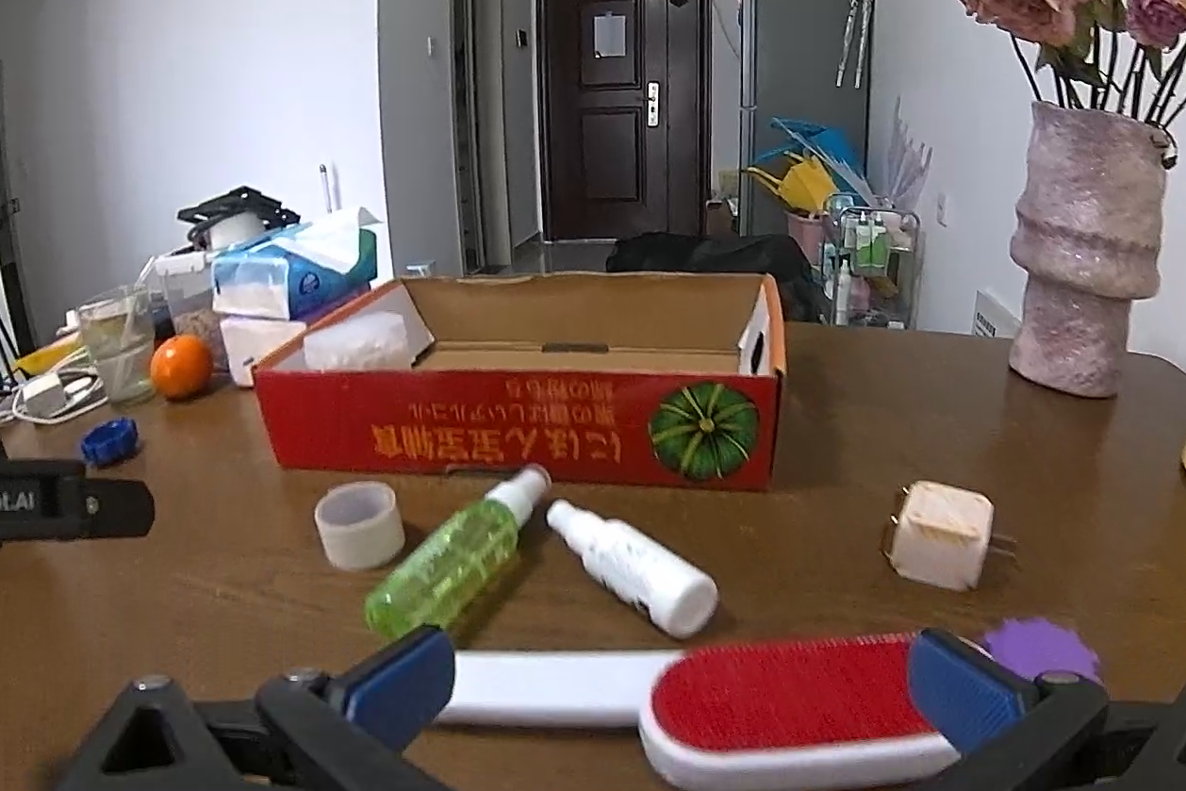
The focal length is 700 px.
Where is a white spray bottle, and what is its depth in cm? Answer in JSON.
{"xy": [635, 566], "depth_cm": 29.4}
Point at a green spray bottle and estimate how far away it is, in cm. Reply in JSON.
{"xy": [452, 566], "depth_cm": 29.0}
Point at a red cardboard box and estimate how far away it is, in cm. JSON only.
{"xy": [532, 429], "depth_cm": 38.5}
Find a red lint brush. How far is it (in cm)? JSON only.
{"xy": [777, 707], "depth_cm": 22.2}
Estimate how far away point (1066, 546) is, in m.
0.346
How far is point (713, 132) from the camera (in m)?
4.361
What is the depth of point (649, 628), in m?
0.297
